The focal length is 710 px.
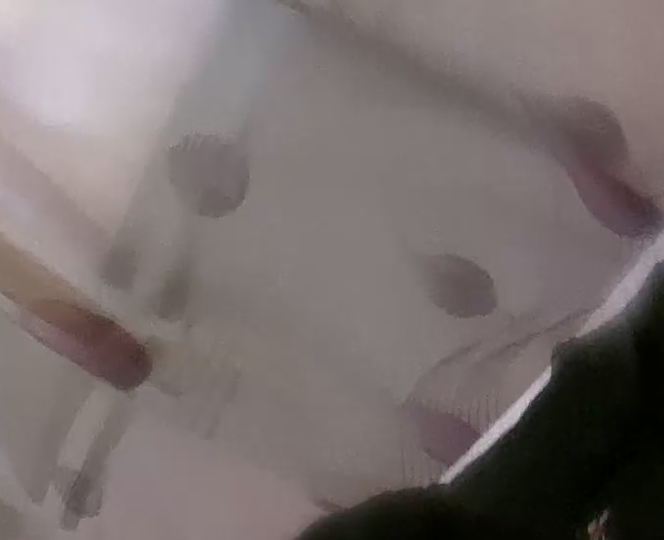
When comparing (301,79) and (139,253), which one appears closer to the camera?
(301,79)

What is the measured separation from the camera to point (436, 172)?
58.9 centimetres

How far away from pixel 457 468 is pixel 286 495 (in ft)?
0.63

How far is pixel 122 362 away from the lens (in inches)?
26.63

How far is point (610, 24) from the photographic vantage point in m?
0.50

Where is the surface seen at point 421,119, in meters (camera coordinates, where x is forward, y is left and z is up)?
(0.576, -0.073, 0.123)

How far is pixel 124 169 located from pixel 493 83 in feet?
1.13

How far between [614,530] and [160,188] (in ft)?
1.61

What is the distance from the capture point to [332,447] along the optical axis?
0.71 metres

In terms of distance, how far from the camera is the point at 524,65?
516 mm

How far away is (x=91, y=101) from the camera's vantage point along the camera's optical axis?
641 millimetres

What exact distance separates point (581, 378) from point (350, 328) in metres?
0.25

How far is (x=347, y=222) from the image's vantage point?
2.053ft

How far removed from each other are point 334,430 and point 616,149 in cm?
38.3

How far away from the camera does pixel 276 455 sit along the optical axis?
2.395 feet

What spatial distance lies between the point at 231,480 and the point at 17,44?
0.51 metres

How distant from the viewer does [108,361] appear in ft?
2.20

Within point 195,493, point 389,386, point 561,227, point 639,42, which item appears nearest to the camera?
point 639,42

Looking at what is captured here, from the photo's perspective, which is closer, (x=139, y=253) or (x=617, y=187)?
(x=617, y=187)

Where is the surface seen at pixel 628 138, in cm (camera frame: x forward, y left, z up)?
(51.3, -22.5, 10.7)

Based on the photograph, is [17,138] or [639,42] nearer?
[639,42]

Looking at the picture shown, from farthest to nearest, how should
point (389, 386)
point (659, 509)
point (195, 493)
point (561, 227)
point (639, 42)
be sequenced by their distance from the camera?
point (195, 493) → point (389, 386) → point (561, 227) → point (639, 42) → point (659, 509)

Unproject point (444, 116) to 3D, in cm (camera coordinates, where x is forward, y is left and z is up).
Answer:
(57.0, -9.1, 12.6)
